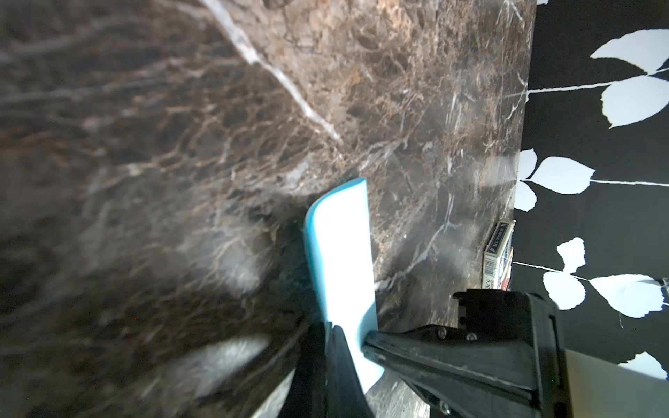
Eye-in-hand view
Could you figure out which of the surface at (222, 308) and the strip seen at (344, 253) is farther away? The strip seen at (344, 253).
How far is the surface at (218, 40) from me, looking through this camera? Report lengths in centimeters. 5.9cm.
Would you say the surface at (242, 392) or the surface at (517, 86) is farther from the camera? The surface at (517, 86).
how far away is the surface at (422, 156) from the camera in this shot
Report lengths in centimeters. 15.3cm.
When you look at this photo, can you tell me which of the two, the surface at (495, 107) or the surface at (221, 91), is positioned farther away from the camera that took it? The surface at (495, 107).
Quick check: how far is the strip seen at (344, 253) from the surface at (517, 86)? Report lengths in centimeters. 44.0cm.
